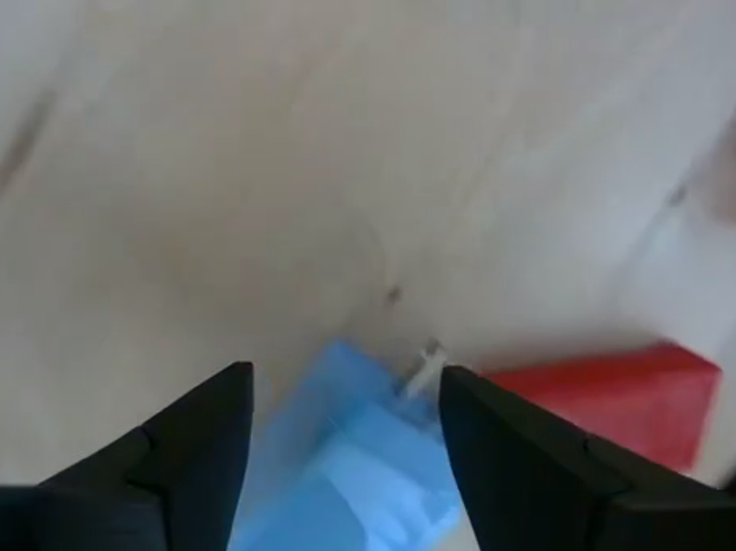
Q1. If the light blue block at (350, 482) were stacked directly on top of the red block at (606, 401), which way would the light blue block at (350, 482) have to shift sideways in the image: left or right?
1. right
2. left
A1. 1

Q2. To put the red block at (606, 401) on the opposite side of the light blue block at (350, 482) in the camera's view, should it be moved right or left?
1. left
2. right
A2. 1

